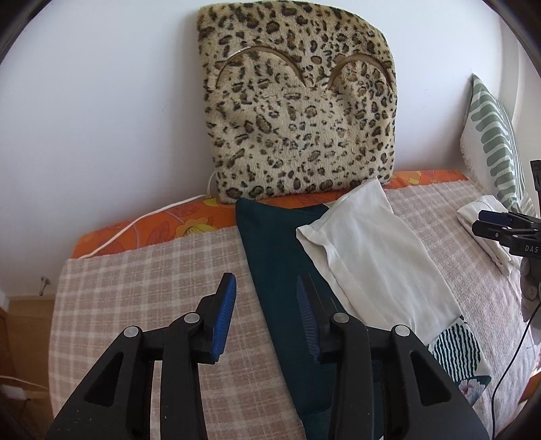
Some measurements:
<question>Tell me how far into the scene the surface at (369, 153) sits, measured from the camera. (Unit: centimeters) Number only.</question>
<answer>34.4</answer>
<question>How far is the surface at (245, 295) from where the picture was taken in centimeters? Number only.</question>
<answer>23.4</answer>
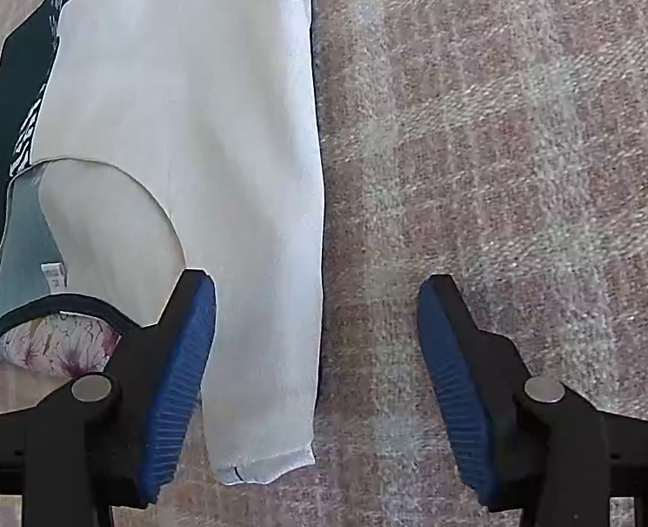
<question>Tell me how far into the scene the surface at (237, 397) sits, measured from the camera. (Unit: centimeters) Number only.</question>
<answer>13.9</answer>
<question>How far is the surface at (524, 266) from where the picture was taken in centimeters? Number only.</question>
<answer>10.9</answer>
